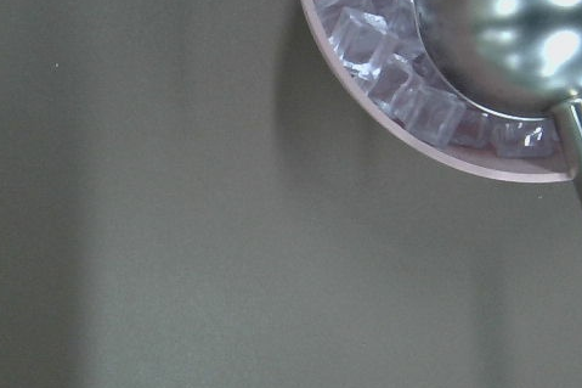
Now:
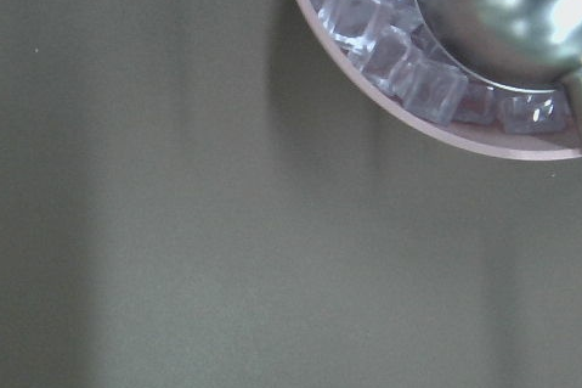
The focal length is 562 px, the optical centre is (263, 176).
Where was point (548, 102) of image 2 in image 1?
[538, 129]
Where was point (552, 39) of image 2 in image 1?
[542, 72]
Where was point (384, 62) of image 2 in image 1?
[388, 88]
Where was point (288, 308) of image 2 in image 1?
[287, 317]
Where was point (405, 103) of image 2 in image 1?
[406, 126]
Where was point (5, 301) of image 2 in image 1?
[15, 304]
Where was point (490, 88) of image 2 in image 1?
[484, 114]
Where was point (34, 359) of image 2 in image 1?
[41, 361]
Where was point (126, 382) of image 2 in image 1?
[130, 386]
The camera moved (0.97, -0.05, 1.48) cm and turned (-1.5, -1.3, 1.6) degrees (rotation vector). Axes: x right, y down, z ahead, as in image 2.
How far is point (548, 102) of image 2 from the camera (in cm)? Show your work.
Match in image 1: (538, 129)
Lens distortion: small
With the camera's turn undone = (538, 129) rotated by (1.5, 1.3, -1.6) degrees = (553, 106)
Parallax in x = 553 - 548 = 5 px, too small to triangulate
Depth by eye ≈ 22.0 cm
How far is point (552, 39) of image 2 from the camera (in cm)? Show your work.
Match in image 1: (542, 72)
Lens distortion: small
With the camera's turn undone = (542, 72) rotated by (1.5, 1.3, -1.6) degrees = (556, 47)
Parallax in y = 47 - 39 = 8 px, too small to triangulate
Depth by eye ≈ 19.3 cm
